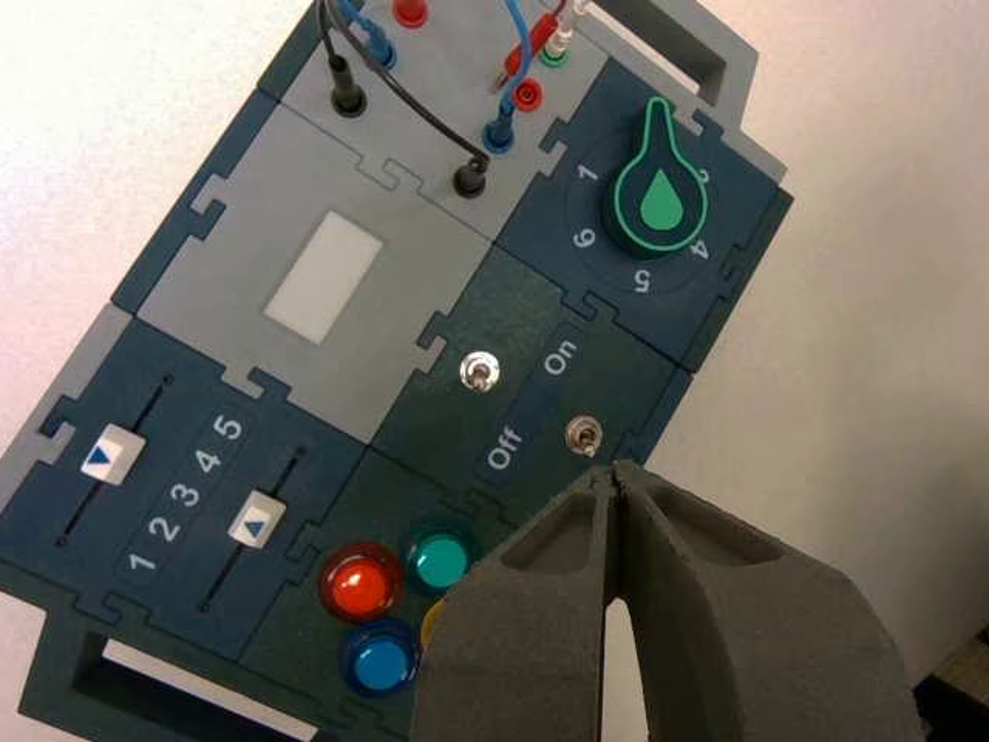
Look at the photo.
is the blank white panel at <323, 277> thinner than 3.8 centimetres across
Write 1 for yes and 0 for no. 1
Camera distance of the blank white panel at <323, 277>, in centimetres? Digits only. 26.5
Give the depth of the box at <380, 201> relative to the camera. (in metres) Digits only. 0.270
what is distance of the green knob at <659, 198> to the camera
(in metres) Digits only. 0.277
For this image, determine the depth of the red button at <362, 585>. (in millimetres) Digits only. 262
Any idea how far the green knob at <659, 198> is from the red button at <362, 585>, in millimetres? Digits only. 196
